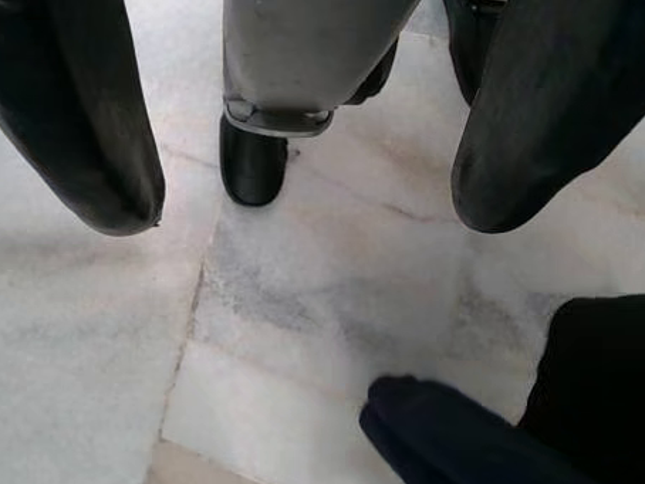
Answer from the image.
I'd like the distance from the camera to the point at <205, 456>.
About 22.8 inches from the camera.
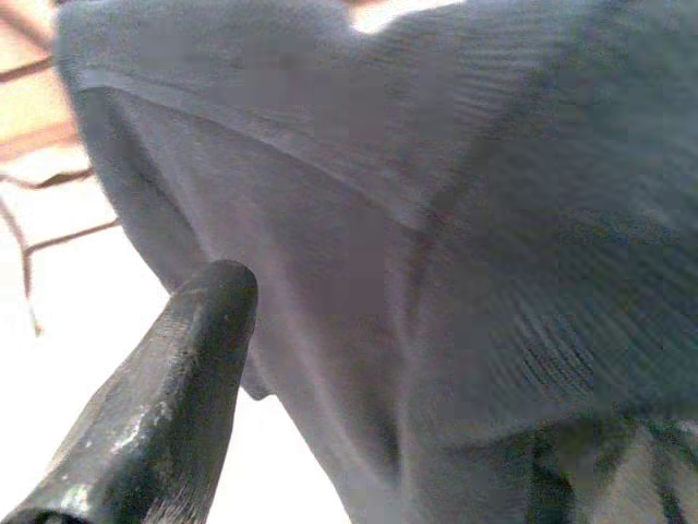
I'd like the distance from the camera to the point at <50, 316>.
About 39.4 inches from the camera.
